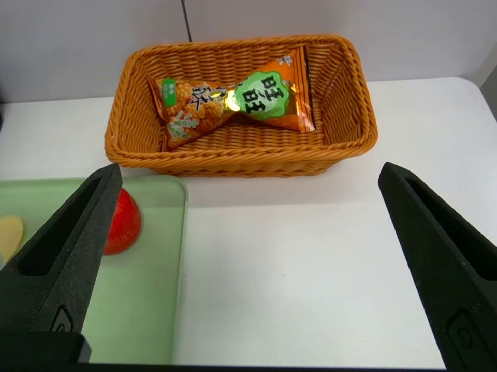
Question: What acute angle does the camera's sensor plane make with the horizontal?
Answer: approx. 32 deg

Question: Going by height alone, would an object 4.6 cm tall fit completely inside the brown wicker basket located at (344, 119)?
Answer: yes

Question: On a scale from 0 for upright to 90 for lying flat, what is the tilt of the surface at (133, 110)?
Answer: approx. 17 deg

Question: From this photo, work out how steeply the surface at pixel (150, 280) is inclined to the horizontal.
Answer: approx. 0 deg

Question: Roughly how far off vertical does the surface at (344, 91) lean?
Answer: approx. 17 deg

